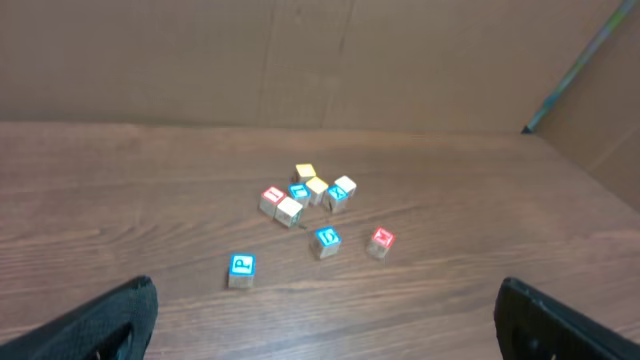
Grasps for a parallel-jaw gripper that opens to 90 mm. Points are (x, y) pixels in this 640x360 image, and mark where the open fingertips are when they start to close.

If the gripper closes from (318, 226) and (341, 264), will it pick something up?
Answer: Yes

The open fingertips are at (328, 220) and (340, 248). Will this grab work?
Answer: No

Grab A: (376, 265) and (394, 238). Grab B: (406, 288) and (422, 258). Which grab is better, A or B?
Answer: A

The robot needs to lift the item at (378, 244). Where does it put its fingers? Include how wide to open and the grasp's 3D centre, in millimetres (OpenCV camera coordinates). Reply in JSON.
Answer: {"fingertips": [[363, 238], [392, 255]], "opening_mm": 51, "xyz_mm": [89, 103, 509]}

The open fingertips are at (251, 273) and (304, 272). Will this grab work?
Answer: No

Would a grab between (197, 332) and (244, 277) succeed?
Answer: No

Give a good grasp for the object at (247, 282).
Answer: [[220, 275], [261, 275]]

